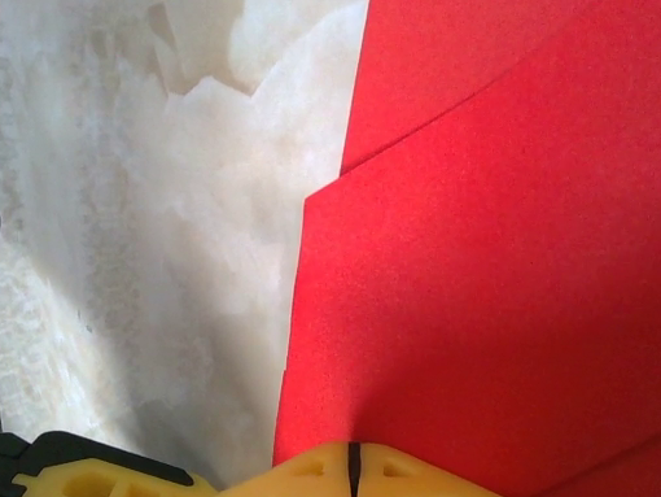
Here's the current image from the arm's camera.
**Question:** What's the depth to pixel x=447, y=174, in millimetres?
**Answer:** About 72 millimetres from the camera.

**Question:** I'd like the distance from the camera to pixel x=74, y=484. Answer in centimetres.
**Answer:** Maybe 11.7 centimetres.

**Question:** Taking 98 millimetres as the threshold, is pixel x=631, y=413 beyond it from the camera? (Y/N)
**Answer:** N

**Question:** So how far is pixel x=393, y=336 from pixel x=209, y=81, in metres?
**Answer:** My estimate is 0.070 metres.

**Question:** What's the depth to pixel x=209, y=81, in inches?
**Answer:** That's 4.5 inches.

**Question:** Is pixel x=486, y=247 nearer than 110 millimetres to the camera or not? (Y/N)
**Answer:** Y

